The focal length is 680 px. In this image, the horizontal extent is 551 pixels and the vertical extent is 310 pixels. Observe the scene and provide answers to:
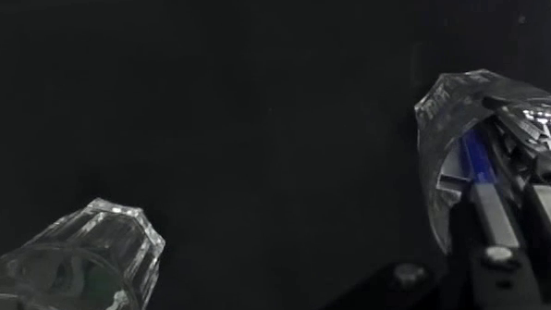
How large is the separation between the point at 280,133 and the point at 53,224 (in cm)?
12.8

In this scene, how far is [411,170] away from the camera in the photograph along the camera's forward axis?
381 millimetres

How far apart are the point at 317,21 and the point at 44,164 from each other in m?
0.169

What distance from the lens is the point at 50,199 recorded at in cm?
40.5

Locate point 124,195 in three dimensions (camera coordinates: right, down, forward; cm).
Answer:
(-8.2, 2.3, 40.0)

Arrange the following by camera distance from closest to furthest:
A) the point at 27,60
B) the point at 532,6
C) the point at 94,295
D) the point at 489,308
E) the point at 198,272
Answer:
the point at 489,308, the point at 94,295, the point at 532,6, the point at 27,60, the point at 198,272

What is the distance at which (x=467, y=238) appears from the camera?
0.475 ft

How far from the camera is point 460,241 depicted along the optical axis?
0.146 metres

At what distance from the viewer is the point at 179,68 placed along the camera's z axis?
14.77 inches

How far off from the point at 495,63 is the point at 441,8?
0.143 ft

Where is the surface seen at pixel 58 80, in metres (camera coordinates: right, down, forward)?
(-0.112, -0.040, 0.383)

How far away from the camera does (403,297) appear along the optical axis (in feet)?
0.363

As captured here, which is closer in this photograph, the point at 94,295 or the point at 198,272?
the point at 94,295

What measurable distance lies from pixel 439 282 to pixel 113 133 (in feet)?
0.977

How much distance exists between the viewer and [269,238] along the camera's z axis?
0.401 meters

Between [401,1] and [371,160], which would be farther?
[371,160]

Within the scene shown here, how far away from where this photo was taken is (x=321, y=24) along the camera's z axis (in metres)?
0.361
